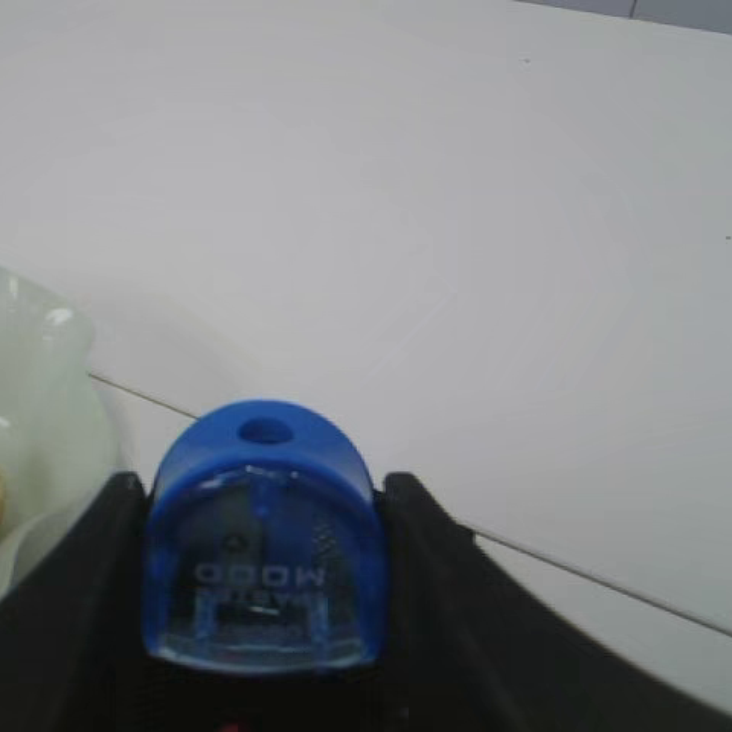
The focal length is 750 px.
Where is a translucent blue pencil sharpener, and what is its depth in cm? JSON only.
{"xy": [267, 557], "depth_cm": 10.1}
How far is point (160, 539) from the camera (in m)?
0.101
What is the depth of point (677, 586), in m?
0.273
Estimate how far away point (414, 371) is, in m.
0.357
